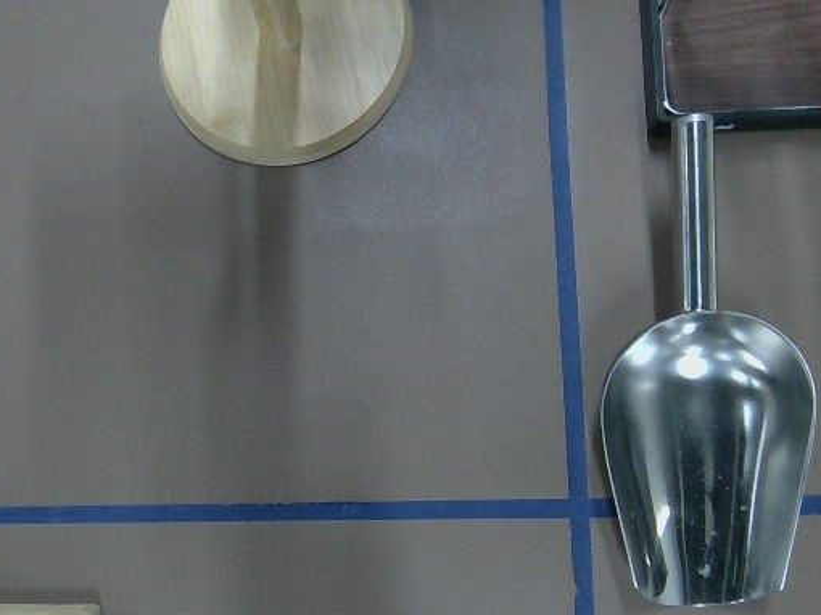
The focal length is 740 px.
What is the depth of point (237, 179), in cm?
43.8
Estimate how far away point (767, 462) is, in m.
0.349
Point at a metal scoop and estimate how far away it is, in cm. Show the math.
Position in the image: (710, 395)
Endpoints: (708, 116), (708, 604)
Size in pixels = 604 - 116 = 488 px
True size ~ 23.4 cm
Distance = focal length * true size / size in pixels = 740 * 23.4 / 488 = 35.5 cm
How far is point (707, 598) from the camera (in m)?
0.361
